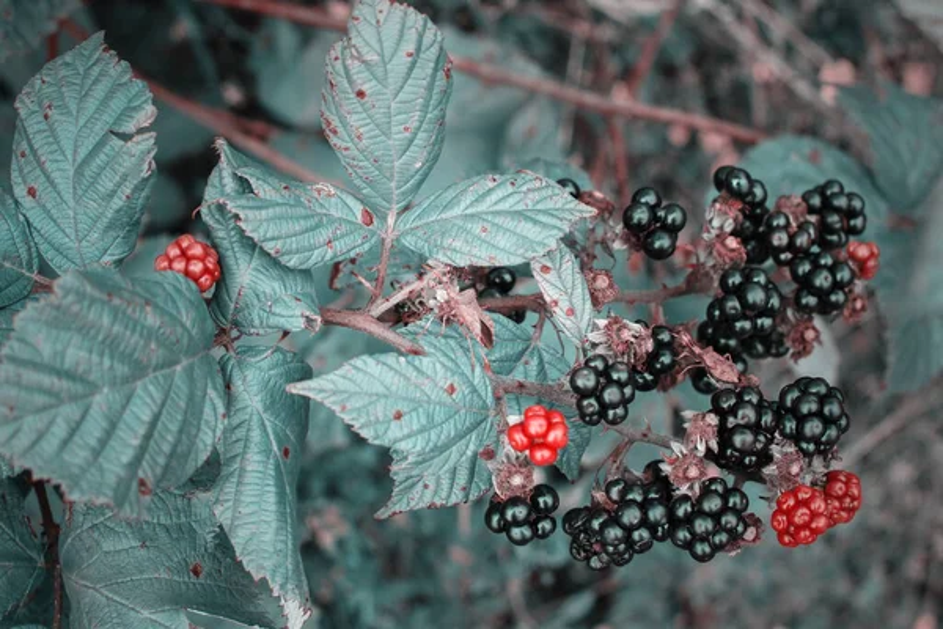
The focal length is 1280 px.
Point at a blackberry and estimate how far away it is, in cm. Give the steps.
Position in the image: (620, 522)
Endpoints: (571, 554), (670, 491)
Apparent size = sqrt((670 - 571)^2 + (554 - 491)^2) = 117 px
Physical size ≈ 2.3 cm
Depth = focal length * physical size / apparent size = 1280 * 2.3 / 117 = 25.2 cm
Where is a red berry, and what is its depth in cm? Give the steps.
Position in the image: (190, 261)
Endpoints: (164, 250), (220, 274)
Apparent size = sqrt((220 - 164)^2 + (274 - 250)^2) = 61 px
Physical size ≈ 1.2 cm
Depth = focal length * physical size / apparent size = 1280 * 1.2 / 61 = 25.2 cm
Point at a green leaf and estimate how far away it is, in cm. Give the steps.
Position in the image: (264, 467)
Endpoints: (258, 348), (286, 609)
Apparent size = sqrt((286 - 258)^2 + (609 - 348)^2) = 262 px
Physical size ≈ 5.2 cm
Depth = focal length * physical size / apparent size = 1280 * 5.2 / 262 = 25.4 cm
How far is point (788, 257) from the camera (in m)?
0.29
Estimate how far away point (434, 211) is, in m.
0.26
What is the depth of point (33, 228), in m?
0.26
